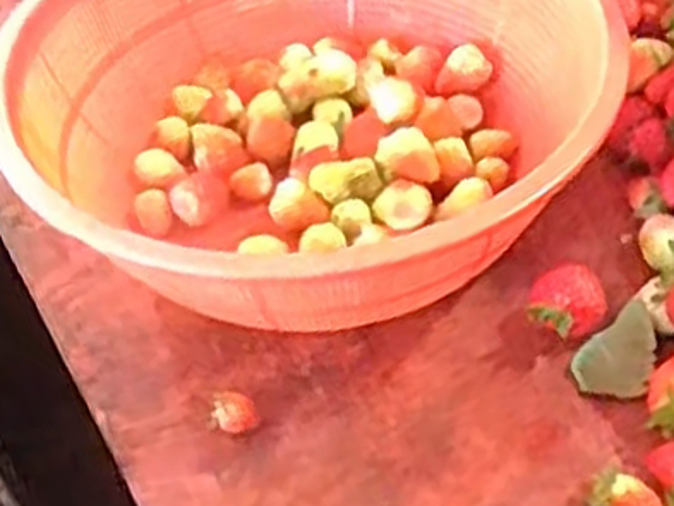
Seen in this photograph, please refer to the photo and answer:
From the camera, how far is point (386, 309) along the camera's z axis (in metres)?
0.491

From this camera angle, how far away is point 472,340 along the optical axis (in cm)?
51.9

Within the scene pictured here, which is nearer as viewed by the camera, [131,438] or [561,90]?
[131,438]

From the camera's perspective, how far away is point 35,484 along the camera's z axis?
88.7cm

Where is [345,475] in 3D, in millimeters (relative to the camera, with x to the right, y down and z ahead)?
(4, 94, 477)

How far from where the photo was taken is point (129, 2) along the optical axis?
61.0cm

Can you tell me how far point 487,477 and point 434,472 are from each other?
0.023 m

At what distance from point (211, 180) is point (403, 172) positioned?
0.100m

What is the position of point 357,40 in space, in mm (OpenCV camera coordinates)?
(12, -125, 663)

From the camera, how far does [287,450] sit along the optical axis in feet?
1.603

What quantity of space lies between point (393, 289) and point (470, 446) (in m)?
0.079

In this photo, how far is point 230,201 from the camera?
59.1 cm

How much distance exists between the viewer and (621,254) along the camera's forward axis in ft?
1.795

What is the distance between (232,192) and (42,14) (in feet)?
0.424

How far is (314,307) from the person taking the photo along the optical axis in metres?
0.469

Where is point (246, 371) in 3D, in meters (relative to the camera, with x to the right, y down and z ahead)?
(-0.041, 0.053, 0.515)

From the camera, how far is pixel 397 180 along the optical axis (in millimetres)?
559

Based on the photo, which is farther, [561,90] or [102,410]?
[561,90]

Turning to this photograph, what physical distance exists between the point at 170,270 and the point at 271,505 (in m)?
0.108

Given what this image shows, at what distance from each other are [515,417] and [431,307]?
69 mm
